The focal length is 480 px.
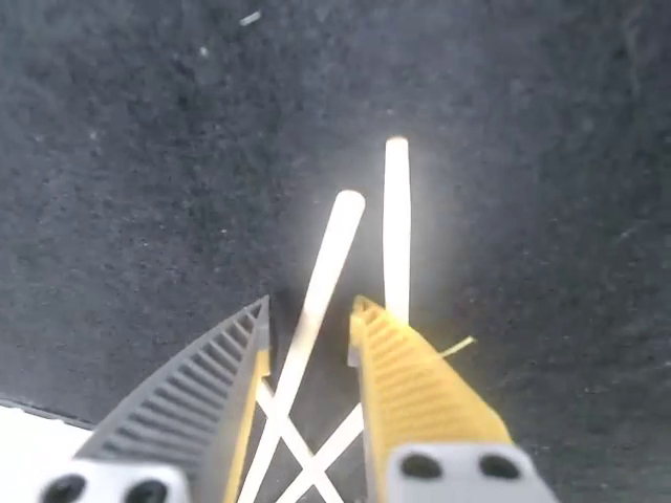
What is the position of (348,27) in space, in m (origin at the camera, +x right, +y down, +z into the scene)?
(0.004, -0.034, 0.075)

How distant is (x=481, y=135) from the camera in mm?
83

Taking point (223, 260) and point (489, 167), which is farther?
point (223, 260)

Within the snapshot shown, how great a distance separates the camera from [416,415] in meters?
0.085

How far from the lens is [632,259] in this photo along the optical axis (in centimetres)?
9.4

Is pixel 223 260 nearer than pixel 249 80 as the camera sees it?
No

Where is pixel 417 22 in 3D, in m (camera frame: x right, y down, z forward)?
(0.014, -0.034, 0.073)

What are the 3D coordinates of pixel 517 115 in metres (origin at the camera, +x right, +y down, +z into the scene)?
(0.032, -0.021, 0.079)

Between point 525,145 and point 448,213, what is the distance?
0.019 metres

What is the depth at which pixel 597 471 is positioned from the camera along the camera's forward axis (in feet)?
0.468

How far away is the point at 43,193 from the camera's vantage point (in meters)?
0.108

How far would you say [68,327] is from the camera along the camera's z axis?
139 mm

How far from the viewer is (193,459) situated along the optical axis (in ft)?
0.254

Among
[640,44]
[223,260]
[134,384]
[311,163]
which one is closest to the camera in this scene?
[640,44]

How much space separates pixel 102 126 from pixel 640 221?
0.104 meters

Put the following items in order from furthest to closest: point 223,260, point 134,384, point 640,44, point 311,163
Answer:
point 134,384 > point 223,260 > point 311,163 > point 640,44

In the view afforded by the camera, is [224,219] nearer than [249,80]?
No

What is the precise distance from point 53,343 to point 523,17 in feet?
0.485

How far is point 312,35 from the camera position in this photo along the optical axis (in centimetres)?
7.7

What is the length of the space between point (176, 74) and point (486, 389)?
0.105m

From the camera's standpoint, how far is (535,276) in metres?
0.100

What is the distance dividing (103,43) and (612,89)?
8.5cm
